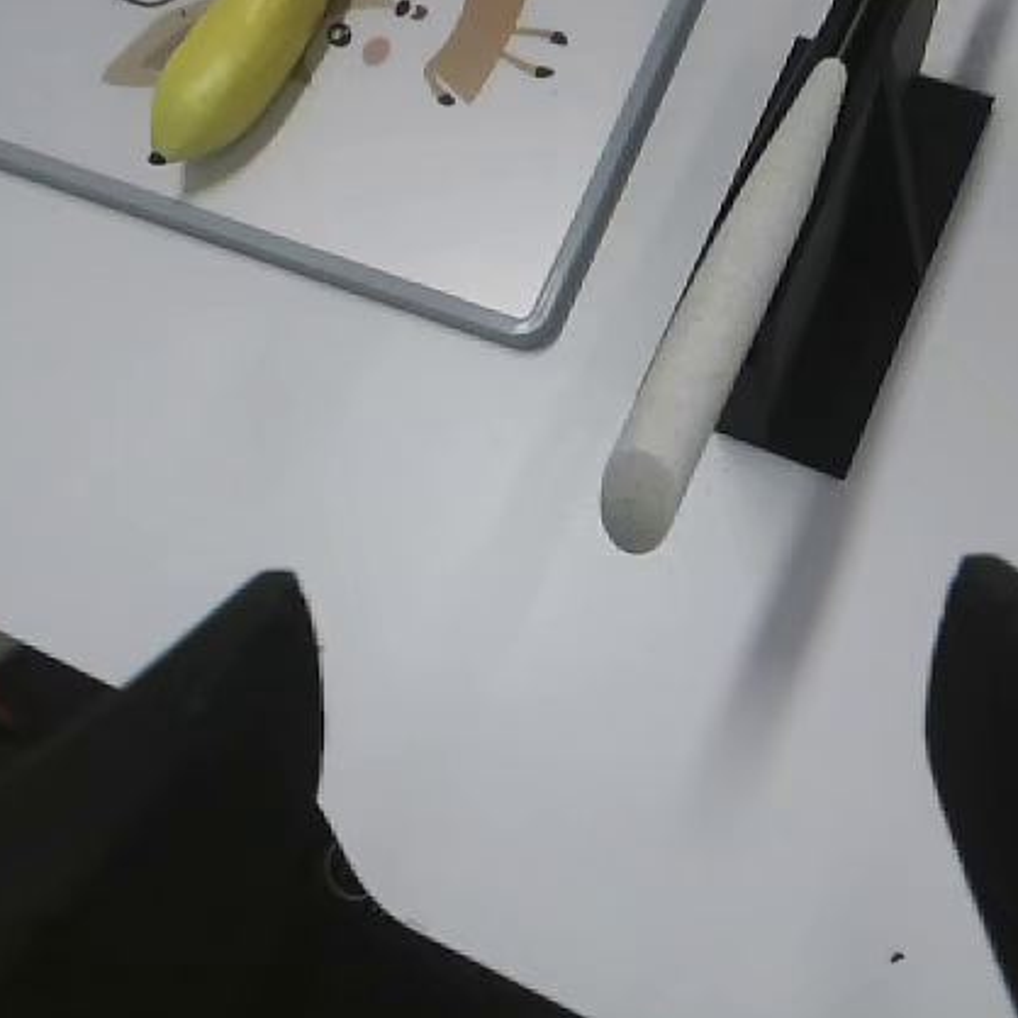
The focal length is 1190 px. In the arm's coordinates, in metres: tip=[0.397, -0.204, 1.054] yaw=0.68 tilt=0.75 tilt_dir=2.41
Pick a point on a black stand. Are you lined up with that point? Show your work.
Black stand: pixel (892, 191)
Where the gripper would land if lowered straight down: (743, 751)
Offset right in the image ≈ 0.056 m
Offset up in the image ≈ 0.165 m
Image right, in the arm's axes = (cos(yaw), sin(yaw)) = (cos(0.68), sin(0.68)) = (0.778, 0.629)
Image up, in the arm's axes = (-sin(yaw), cos(yaw)) = (-0.629, 0.778)
Move = offset right * image right + offset up * image up = 0.056 * (0.778, 0.629) + 0.165 * (-0.629, 0.778) = (-0.060, 0.164) m
Goal = tip + move = (0.397, -0.204) + (-0.060, 0.164) = (0.337, -0.040) m
Length of the move = sqrt((-0.060)^2 + 0.164^2) = 0.175 m
Lined up (within 0.02 m)? 0.175 >= 0.02, so no
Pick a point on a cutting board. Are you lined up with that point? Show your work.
Cutting board: pixel (563, 242)
Where the gripper would land if lowered straight down: (743, 751)
Offset right in the image ≈ -0.057 m
Offset up in the image ≈ 0.178 m
Image right, in the arm's axes = (cos(yaw), sin(yaw)) = (cos(0.68), sin(0.68)) = (0.778, 0.629)
Image up, in the arm's axes = (-sin(yaw), cos(yaw)) = (-0.629, 0.778)
Move = offset right * image right + offset up * image up = -0.057 * (0.778, 0.629) + 0.178 * (-0.629, 0.778) = (-0.156, 0.103) m
Goal = tip + move = (0.397, -0.204) + (-0.156, 0.103) = (0.241, -0.101) m
Length of the move = sqrt((-0.156)^2 + 0.103^2) = 0.187 m
Lined up (within 0.02 m)? 0.187 >= 0.02, so no
